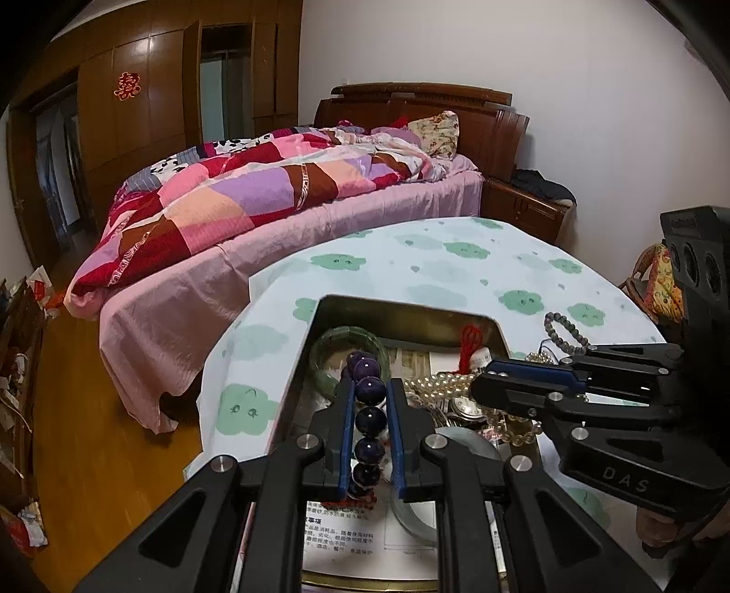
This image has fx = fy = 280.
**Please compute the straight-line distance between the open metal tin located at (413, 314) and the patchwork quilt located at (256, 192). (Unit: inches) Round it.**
29 in.

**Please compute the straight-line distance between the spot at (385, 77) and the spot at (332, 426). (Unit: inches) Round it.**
109 in.

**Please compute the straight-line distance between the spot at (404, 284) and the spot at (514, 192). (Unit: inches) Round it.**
58 in.

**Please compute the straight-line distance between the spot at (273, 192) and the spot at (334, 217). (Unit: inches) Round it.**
9 in.

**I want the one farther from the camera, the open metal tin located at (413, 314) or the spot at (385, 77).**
The spot at (385, 77).

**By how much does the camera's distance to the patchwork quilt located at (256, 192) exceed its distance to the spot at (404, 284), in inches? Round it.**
17 in.

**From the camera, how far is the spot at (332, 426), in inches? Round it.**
3 in.

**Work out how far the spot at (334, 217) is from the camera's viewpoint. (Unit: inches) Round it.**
35 in.

